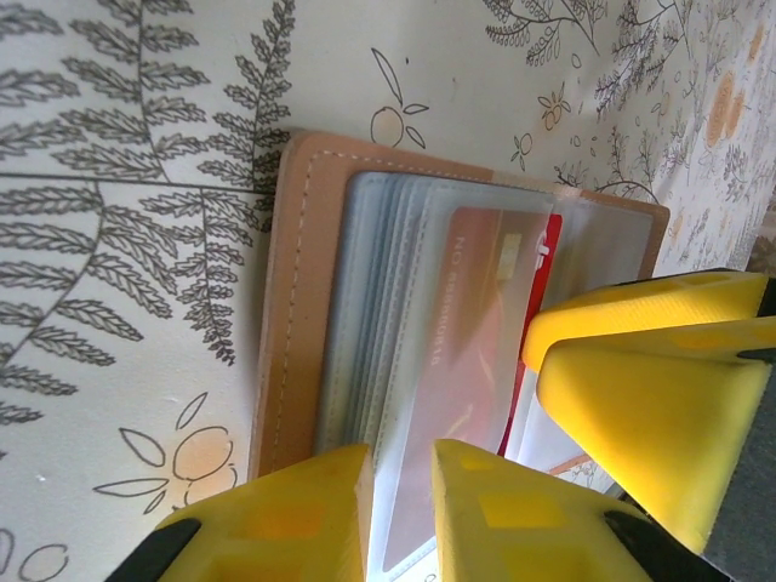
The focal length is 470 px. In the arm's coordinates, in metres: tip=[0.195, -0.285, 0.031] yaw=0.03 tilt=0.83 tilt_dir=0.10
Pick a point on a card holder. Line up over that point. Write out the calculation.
Card holder: pixel (297, 303)
Going straight down, the gripper lands at: (386, 455)
Error right in the image ≈ -0.013 m
Error up in the image ≈ 0.036 m
Image right, in the arm's axes = (cos(yaw), sin(yaw)) = (cos(0.03), sin(0.03)) = (1.000, 0.030)
Image up, in the arm's axes = (-sin(yaw), cos(yaw)) = (-0.030, 1.000)
Move = error right * image right + error up * image up = -0.013 * (1.000, 0.030) + 0.036 * (-0.030, 1.000) = (-0.014, 0.036) m
Goal = tip + move = (0.195, -0.285) + (-0.014, 0.036) = (0.181, -0.249) m
Length of the move = sqrt((-0.014)^2 + 0.036^2) = 0.039 m
Lined up before moving (within 0.02 m)? 0.039 >= 0.02, so no
